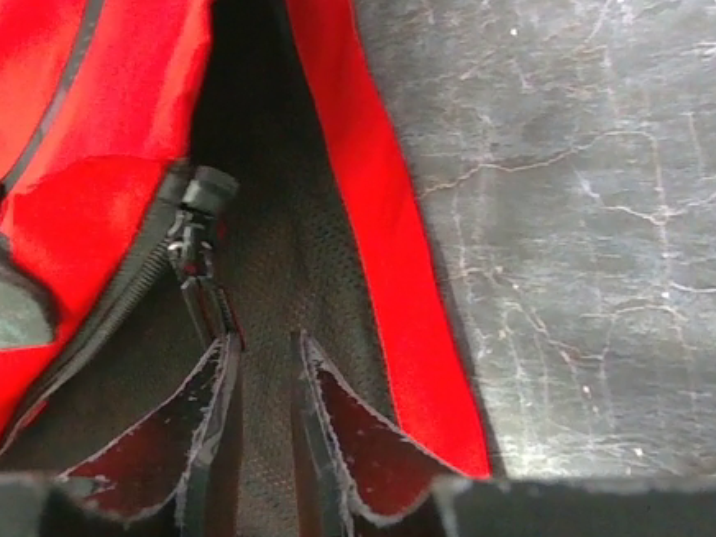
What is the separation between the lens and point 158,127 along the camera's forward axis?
132mm

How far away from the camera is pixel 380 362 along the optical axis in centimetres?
18.6

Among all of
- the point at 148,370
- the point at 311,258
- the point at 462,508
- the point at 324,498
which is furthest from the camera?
the point at 148,370

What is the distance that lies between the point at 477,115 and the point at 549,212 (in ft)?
0.101

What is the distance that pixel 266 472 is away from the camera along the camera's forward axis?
211 millimetres

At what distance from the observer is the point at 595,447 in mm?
149

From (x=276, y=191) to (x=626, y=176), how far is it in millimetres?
105

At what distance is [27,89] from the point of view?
369 mm

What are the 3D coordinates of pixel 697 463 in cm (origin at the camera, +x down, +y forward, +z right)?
(3.5, 13.6, 6.1)

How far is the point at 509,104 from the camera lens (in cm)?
16.7

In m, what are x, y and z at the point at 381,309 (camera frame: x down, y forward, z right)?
(0.011, 0.186, 0.006)

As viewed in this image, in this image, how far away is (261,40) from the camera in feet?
0.742

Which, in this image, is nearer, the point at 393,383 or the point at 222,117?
the point at 393,383

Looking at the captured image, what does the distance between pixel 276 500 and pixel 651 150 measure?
0.135m

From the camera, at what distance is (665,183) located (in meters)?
0.143

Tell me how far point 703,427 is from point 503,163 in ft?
0.223

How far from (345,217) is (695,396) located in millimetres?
96

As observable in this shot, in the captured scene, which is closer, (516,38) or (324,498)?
(324,498)

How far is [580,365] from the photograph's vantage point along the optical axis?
152 millimetres

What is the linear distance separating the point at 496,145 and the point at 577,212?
2.6cm

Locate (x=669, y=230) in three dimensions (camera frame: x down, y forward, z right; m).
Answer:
(-0.007, 0.142, 0.058)

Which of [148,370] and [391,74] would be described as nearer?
[391,74]

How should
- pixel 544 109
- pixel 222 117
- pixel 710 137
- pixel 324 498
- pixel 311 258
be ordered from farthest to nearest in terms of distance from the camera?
pixel 222 117 → pixel 311 258 → pixel 544 109 → pixel 710 137 → pixel 324 498
